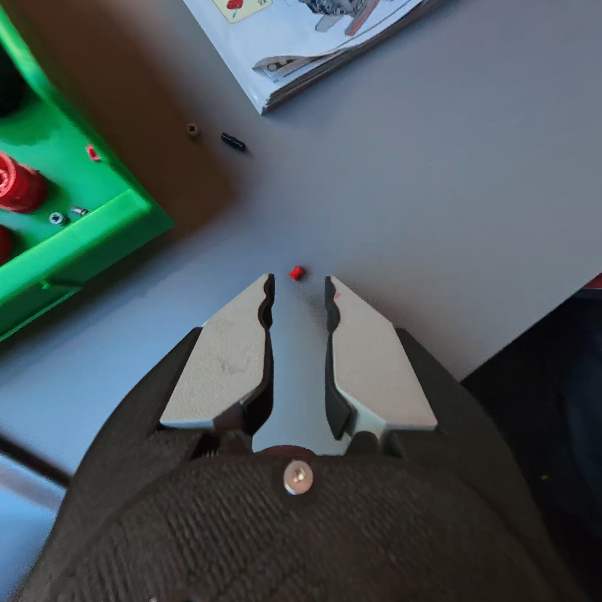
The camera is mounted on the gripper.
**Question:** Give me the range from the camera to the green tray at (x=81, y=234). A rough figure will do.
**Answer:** 117mm.

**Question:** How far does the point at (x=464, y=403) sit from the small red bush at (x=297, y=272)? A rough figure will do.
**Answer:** 122mm.

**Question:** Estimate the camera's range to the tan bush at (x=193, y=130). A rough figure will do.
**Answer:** 174mm.

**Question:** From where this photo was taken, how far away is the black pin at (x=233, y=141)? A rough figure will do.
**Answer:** 170mm.

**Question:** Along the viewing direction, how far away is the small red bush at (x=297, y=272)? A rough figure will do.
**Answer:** 171mm.

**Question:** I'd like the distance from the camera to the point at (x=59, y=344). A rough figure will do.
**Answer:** 164mm.

